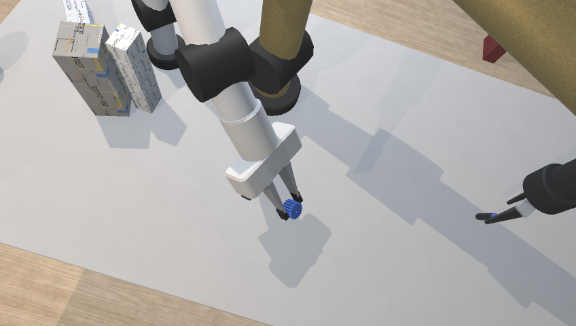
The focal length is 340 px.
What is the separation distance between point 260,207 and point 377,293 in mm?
299

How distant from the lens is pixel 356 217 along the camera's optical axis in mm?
753

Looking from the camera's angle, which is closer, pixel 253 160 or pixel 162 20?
pixel 253 160

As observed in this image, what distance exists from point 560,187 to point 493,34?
0.877 ft

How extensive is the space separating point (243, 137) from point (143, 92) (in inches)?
13.34

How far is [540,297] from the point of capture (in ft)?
2.471

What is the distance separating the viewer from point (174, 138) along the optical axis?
0.752 metres

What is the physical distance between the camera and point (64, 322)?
1.350 metres

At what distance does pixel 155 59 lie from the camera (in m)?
0.781

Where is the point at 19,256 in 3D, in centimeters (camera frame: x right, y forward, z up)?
(-111.2, 140.9, -38.7)

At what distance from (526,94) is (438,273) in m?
0.610

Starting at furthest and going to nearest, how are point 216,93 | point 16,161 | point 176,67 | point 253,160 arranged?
point 176,67 > point 16,161 > point 253,160 > point 216,93

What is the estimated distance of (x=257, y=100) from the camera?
474 millimetres

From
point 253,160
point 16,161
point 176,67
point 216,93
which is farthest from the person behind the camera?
point 176,67

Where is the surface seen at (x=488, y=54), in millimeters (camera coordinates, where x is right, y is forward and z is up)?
(1299, 2211, 704)

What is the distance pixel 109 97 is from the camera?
68.0cm

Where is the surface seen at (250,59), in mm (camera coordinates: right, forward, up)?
(-45, 414, 126)

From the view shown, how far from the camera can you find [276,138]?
0.501m

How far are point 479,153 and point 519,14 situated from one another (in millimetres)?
587

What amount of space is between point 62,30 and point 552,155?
3.788ft

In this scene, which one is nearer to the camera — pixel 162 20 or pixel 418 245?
pixel 162 20

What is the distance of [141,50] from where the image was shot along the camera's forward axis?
0.619m

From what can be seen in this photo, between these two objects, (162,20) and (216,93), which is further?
(162,20)
